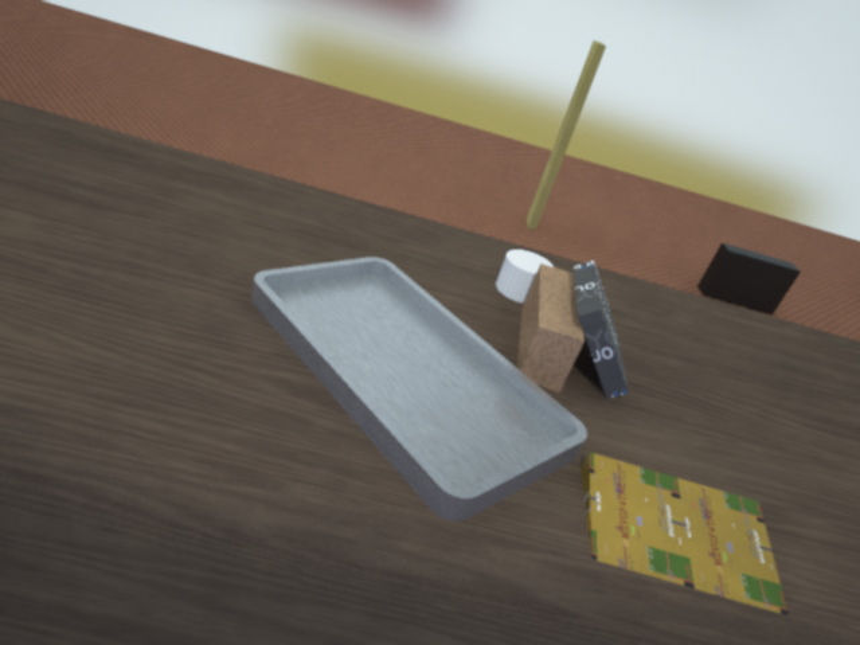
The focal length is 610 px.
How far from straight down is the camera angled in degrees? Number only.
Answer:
59
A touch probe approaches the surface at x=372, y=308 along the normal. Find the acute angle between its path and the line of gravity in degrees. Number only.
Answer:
0
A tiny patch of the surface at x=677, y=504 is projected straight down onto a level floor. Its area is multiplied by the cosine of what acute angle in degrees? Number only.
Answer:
11
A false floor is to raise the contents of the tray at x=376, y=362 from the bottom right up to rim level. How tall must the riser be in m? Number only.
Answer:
0.011
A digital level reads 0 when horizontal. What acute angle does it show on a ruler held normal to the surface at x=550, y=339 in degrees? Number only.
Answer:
1
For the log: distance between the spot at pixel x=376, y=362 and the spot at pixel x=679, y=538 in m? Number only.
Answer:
0.204
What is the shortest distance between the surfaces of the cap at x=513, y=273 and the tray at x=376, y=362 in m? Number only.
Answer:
0.095
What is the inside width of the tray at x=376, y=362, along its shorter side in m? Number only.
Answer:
0.107
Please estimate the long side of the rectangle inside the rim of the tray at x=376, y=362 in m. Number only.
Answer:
0.214
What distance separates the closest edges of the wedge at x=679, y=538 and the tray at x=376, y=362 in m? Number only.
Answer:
0.006
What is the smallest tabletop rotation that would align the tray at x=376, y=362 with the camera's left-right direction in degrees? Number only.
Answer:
50
